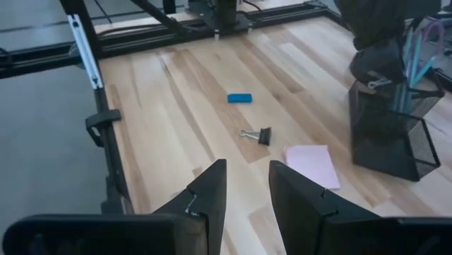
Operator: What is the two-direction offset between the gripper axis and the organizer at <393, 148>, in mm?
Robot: right 287, then down 118
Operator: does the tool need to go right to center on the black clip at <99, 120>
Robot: No.
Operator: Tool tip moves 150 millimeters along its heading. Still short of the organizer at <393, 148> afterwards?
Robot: Yes.
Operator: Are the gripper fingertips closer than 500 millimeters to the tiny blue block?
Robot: Yes.
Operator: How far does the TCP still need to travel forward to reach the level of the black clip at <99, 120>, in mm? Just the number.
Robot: 296
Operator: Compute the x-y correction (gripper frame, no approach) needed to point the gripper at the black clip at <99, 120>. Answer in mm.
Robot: left 242, then down 74
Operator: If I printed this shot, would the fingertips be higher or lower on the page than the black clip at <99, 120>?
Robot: Lower.
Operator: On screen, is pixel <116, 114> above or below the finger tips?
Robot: Above.
